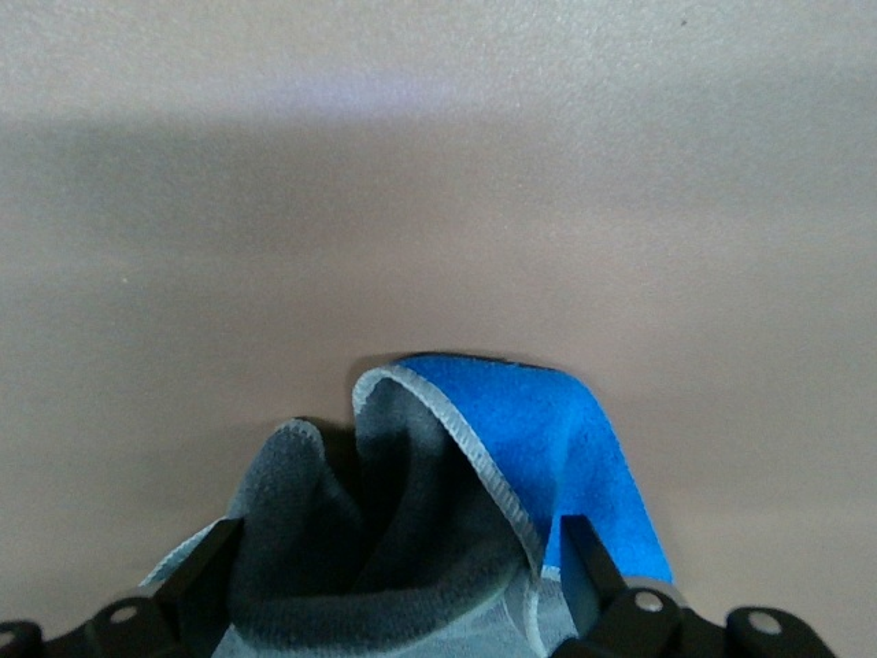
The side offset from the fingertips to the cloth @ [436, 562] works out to 1 cm right.
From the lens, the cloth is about 14 cm away.
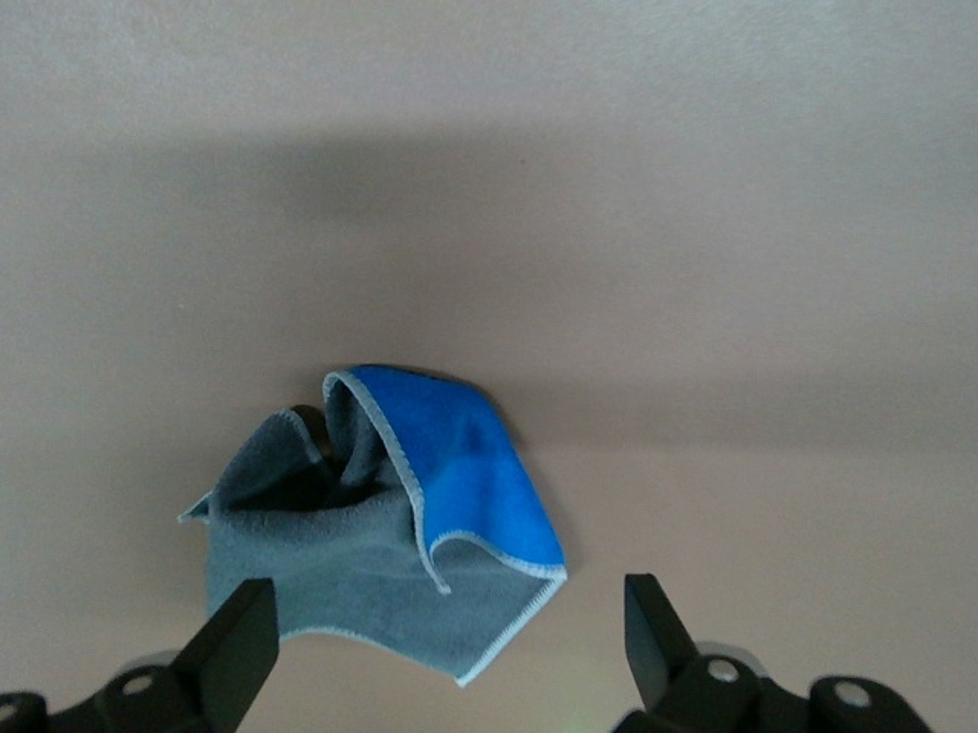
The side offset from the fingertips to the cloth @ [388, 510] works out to 3 cm left.
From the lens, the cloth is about 24 cm away.
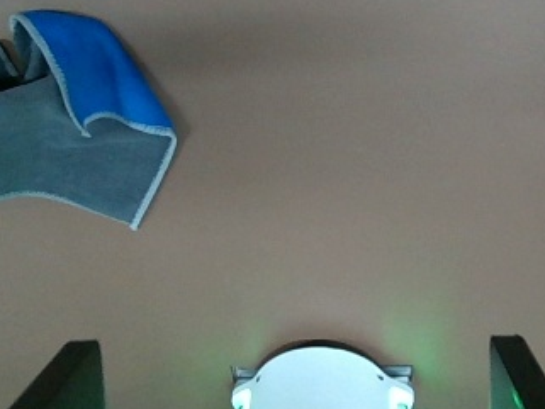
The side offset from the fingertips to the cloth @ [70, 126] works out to 20 cm left.
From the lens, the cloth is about 51 cm away.
